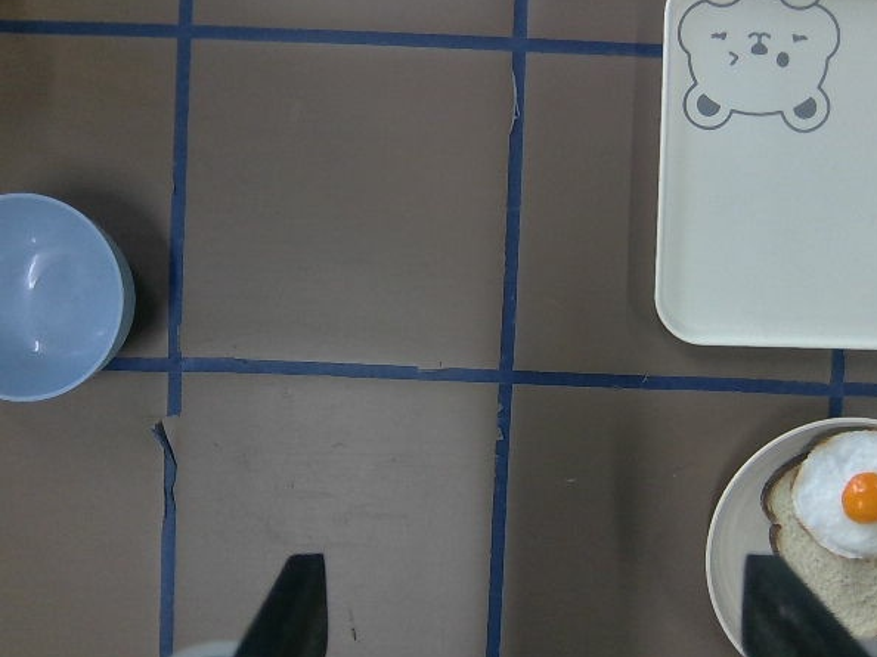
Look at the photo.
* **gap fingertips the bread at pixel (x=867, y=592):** 43.4 cm
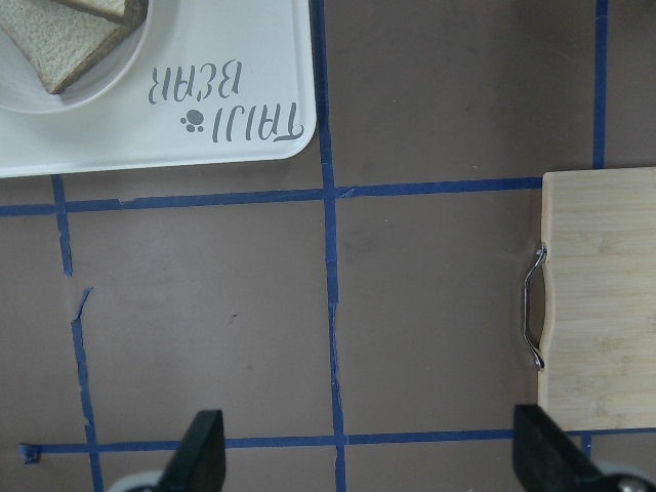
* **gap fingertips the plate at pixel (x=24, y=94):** 42.9 cm
